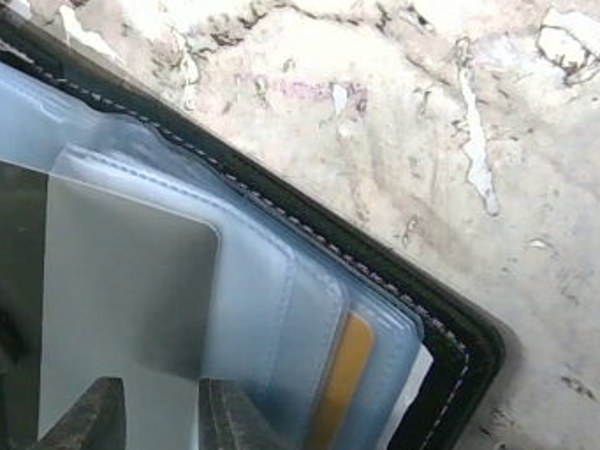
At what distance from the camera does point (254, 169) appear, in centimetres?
13 centimetres.
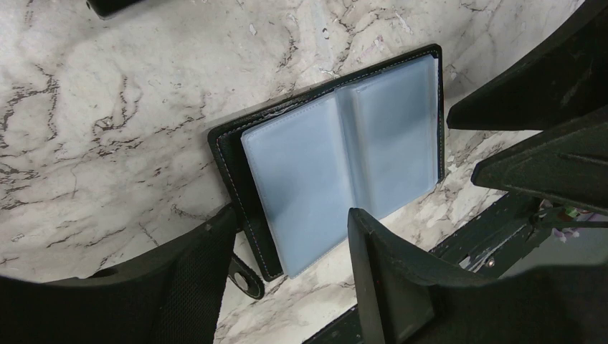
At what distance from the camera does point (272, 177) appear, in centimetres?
16 centimetres.
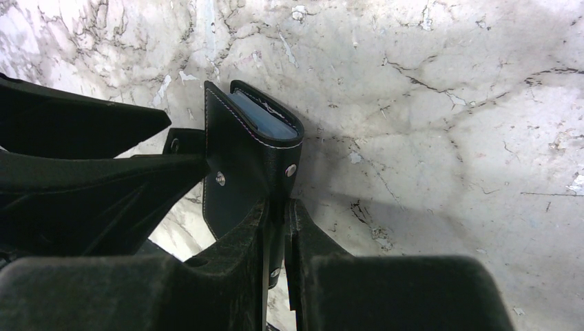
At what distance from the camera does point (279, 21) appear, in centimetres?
15 centimetres.
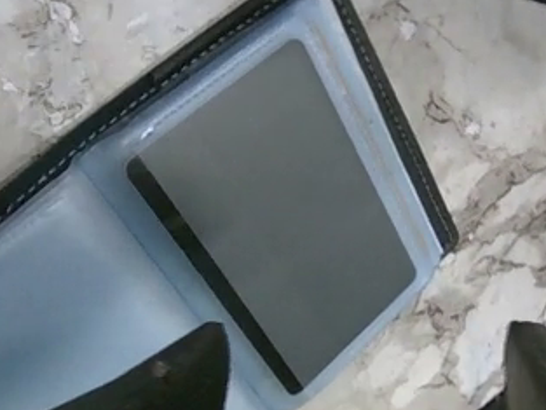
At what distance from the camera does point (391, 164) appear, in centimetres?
22 centimetres.
